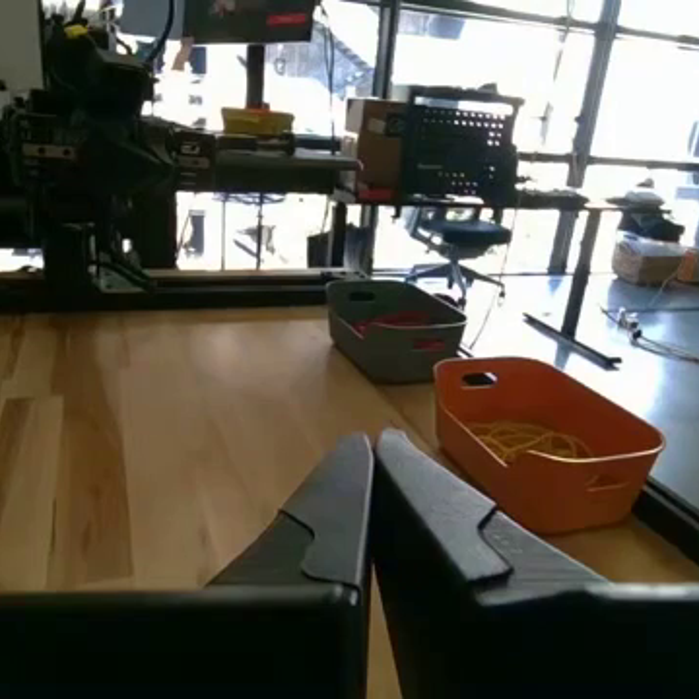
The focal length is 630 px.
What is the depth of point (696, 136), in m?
4.405
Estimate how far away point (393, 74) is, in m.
3.509
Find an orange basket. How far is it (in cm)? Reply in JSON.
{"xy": [562, 494], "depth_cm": 36.9}
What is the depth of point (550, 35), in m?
3.775
